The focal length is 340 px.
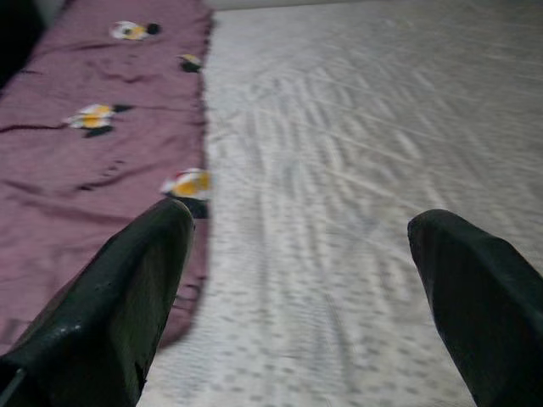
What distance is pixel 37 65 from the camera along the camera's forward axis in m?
0.904

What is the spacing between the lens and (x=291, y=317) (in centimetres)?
40.1

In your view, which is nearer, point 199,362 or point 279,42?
point 199,362

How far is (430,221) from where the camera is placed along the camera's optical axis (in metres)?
0.093

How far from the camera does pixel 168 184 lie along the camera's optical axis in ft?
1.800

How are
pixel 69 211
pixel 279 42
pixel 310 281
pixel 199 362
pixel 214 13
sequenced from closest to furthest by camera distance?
pixel 199 362 < pixel 310 281 < pixel 69 211 < pixel 279 42 < pixel 214 13

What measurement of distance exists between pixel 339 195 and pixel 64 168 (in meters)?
0.471

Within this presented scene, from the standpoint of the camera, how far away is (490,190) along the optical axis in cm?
53.3

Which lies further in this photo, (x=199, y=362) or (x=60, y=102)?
(x=60, y=102)

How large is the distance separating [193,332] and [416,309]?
259 millimetres

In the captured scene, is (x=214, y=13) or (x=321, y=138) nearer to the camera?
(x=321, y=138)

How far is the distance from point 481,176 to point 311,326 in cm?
38.3

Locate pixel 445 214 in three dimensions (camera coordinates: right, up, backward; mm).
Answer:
(46, -4, -93)

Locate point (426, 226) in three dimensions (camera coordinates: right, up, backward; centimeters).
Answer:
(4.3, -0.7, -9.5)

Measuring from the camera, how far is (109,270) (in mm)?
64

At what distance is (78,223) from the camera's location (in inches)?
19.70

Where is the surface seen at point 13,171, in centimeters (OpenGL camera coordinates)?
(-44.3, 5.1, -58.9)

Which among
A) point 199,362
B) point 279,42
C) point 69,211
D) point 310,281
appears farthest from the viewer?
point 279,42

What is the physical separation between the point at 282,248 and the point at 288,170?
168mm

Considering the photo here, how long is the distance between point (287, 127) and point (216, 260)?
33.4 cm

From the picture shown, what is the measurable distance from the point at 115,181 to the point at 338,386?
0.447 m

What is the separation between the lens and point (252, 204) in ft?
1.767

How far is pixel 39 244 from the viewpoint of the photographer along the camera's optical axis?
475 millimetres
